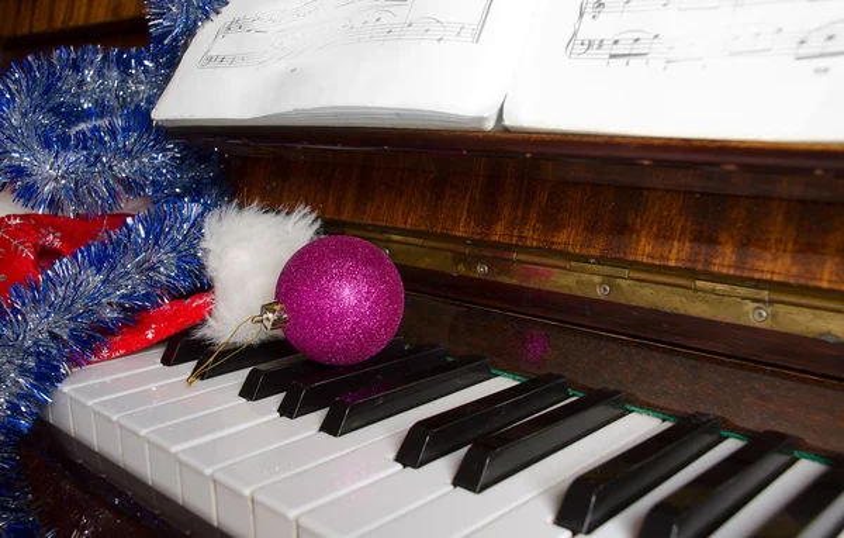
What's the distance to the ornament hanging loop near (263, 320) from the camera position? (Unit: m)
It's about 0.518 m away.
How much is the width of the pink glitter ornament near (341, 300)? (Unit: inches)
Roughly 2.3 in.
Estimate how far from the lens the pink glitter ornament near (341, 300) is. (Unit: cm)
50.7 cm or so.
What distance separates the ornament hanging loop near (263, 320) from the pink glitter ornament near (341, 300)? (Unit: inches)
That's roughly 1.5 in.
